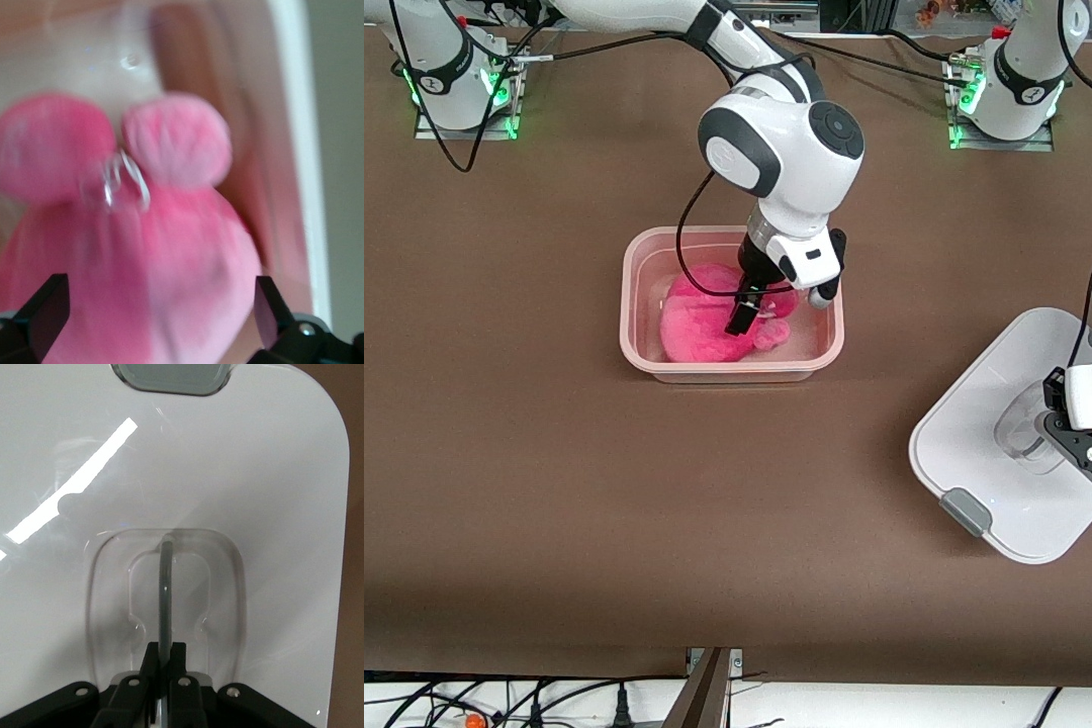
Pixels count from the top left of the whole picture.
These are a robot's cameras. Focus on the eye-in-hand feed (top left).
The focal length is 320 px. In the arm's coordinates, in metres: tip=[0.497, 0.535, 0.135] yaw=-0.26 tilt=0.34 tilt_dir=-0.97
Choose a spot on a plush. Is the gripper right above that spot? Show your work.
Plush: pixel (128, 242)
Spot straight below the gripper: (157, 261)
Offset right in the image ~ -0.015 m
Offset up in the image ~ 0.009 m
Image right, in the arm's axes = (cos(yaw), sin(yaw)) = (cos(-0.26), sin(-0.26)) = (0.966, -0.257)
Image up, in the arm's axes = (-sin(yaw), cos(yaw)) = (0.257, 0.966)
Move = offset right * image right + offset up * image up = -0.015 * (0.966, -0.257) + 0.009 * (0.257, 0.966) = (-0.012, 0.013) m
Target = tip + move = (0.497, 0.535) + (-0.012, 0.013) = (0.485, 0.548) m
Distance to move = sqrt((-0.012)**2 + 0.013**2) = 0.018 m
Lined up (within 0.02 m)? 0.018 < 0.02, so yes
